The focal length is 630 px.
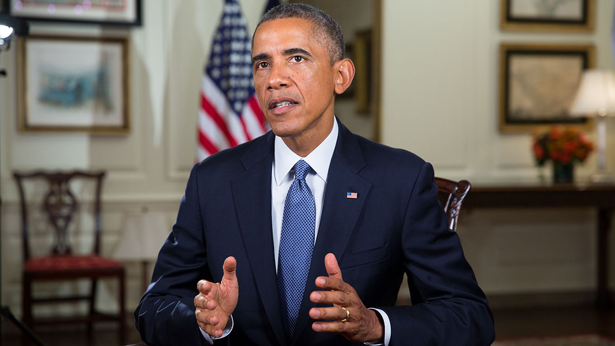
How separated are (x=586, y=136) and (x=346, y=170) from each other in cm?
419

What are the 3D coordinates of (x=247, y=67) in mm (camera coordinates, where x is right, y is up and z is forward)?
(-398, 695, 4164)

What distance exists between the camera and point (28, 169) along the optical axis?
427 cm

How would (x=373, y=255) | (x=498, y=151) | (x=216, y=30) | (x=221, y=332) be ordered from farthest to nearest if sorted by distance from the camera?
1. (x=498, y=151)
2. (x=216, y=30)
3. (x=373, y=255)
4. (x=221, y=332)

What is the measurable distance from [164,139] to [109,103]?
1.47 ft

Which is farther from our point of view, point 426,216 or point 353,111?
point 353,111

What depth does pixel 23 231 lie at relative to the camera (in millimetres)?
4074

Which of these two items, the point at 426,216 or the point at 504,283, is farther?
the point at 504,283

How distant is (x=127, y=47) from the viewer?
4379mm

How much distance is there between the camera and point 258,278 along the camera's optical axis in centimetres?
147

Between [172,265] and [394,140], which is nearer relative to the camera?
[172,265]

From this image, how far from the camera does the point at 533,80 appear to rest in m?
4.93

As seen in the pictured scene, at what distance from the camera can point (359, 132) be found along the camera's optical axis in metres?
4.83

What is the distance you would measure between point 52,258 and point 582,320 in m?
3.70

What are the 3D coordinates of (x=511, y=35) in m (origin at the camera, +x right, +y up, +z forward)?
(1.59, 1.08, 4.92)

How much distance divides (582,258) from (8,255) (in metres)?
4.40

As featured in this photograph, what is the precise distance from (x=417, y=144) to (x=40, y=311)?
297 centimetres

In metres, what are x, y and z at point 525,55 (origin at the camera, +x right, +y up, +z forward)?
(1.70, 0.92, 4.91)

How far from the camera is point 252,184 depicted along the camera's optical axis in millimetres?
1572

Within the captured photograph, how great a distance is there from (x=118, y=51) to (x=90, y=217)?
1.18 meters

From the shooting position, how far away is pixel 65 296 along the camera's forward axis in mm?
4297

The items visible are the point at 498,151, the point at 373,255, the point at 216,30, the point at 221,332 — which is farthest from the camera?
the point at 498,151

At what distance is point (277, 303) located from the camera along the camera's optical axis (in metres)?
1.45
